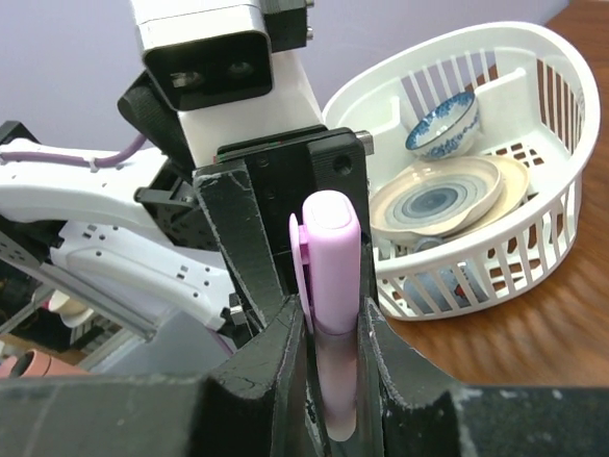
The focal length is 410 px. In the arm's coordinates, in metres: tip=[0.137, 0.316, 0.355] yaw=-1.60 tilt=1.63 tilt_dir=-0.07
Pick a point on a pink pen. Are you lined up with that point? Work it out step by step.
Pink pen: at (326, 242)
Where the gripper would land if lowered vertically: below the picture
Offset right in the picture: about 0.022 m
Offset up in the picture: about -0.016 m (measured parallel to the ground, though from here the point appears above the landing spot)
Picture right, in the arm's axes = (cos(yaw), sin(yaw)) = (cos(-1.60), sin(-1.60)) = (-0.029, -1.000)
Picture up, in the arm's axes = (-sin(yaw), cos(yaw)) = (1.000, -0.029)
Move = offset right * picture right + offset up * picture up = 0.022 * (-0.029, -1.000) + (-0.016) * (1.000, -0.029) = (-0.017, -0.022) m
New position = tip + move = (0.137, 0.316) + (-0.017, -0.022) = (0.120, 0.294) m
Length of the move = sqrt((-0.017)^2 + (-0.022)^2) = 0.028 m
Lined up (within 0.02 m)? 0.028 >= 0.02, so no
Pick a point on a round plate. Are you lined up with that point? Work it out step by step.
Round plate: at (433, 198)
Where the gripper would land if lowered vertically: below the picture
Offset right in the picture: about 0.005 m
Offset up in the picture: about 0.357 m
Picture right, in the arm's axes = (cos(yaw), sin(yaw)) = (cos(-1.60), sin(-1.60)) = (-0.029, -1.000)
Picture up, in the arm's axes = (-sin(yaw), cos(yaw)) = (1.000, -0.029)
Move = offset right * picture right + offset up * picture up = 0.005 * (-0.029, -1.000) + 0.357 * (1.000, -0.029) = (0.357, -0.015) m
New position = tip + move = (0.137, 0.316) + (0.357, -0.015) = (0.494, 0.301) m
Length of the move = sqrt(0.357^2 + (-0.015)^2) = 0.357 m
Lined up (within 0.02 m)? 0.357 >= 0.02, so no
